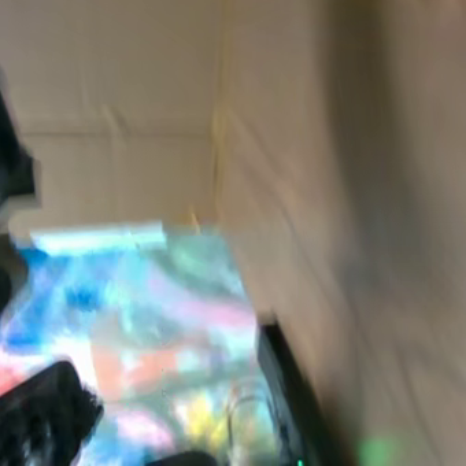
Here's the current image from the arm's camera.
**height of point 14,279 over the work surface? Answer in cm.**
It's 24.1 centimetres up.

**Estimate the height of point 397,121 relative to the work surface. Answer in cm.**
It's 0.0 centimetres up.

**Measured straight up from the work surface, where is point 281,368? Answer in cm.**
Its height is 1.7 centimetres.

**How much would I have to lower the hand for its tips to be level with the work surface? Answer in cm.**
The drop is 13.6 centimetres.

